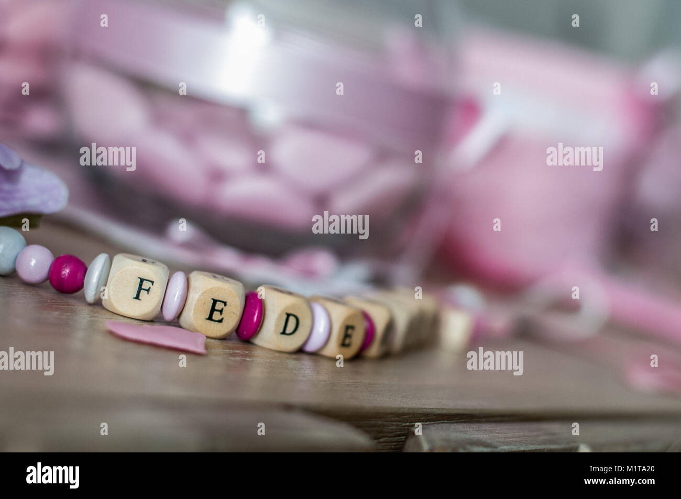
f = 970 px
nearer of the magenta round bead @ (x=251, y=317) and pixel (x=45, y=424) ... pixel (x=45, y=424)
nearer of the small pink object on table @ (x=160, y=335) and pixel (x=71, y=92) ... the small pink object on table @ (x=160, y=335)
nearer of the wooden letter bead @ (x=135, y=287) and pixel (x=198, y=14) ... the wooden letter bead @ (x=135, y=287)
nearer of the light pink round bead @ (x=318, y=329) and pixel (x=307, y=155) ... the light pink round bead @ (x=318, y=329)
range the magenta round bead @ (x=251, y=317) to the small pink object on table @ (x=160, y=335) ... 1.8 cm
